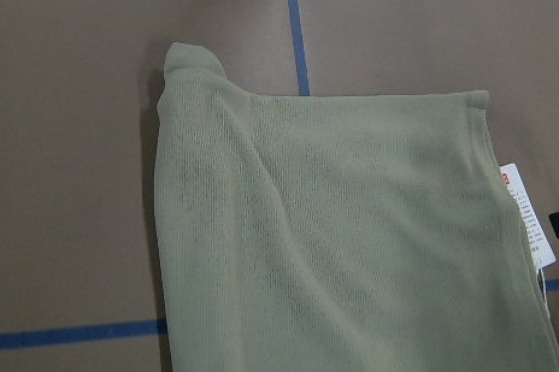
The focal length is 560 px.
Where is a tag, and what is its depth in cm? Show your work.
Pixel: (542, 254)
Edge pixels: (509, 164), (546, 265)
Apparent size = √((546 - 509)² + (265 - 164)²) = 108 px
Physical size ≈ 10.0 cm
Depth = focal length × physical size / apparent size = 560 × 10.0 / 108 = 51.9 cm
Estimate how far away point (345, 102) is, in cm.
50.9
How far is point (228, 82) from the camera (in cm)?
46.7
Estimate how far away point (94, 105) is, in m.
0.430
